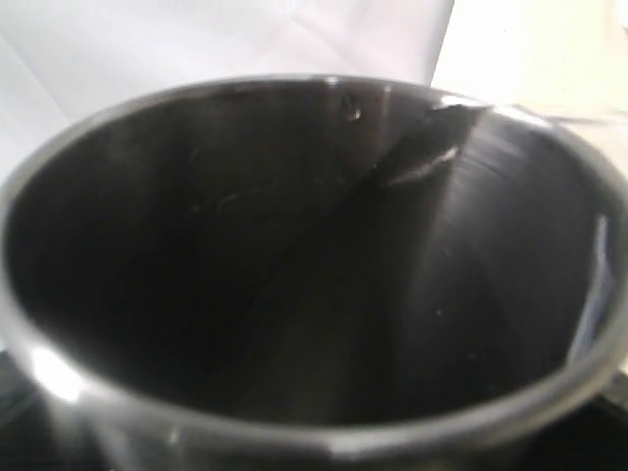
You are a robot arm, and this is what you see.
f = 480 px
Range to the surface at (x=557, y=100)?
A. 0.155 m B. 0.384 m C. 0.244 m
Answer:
B.
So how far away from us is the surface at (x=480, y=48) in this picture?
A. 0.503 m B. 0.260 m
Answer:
A.
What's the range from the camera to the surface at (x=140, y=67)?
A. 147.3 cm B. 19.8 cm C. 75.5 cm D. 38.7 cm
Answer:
D.
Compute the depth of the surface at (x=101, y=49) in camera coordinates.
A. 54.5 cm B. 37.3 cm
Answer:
B.
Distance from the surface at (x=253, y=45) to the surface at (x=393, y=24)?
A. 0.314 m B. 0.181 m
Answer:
B.
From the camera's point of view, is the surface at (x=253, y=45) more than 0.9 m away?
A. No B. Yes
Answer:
A.
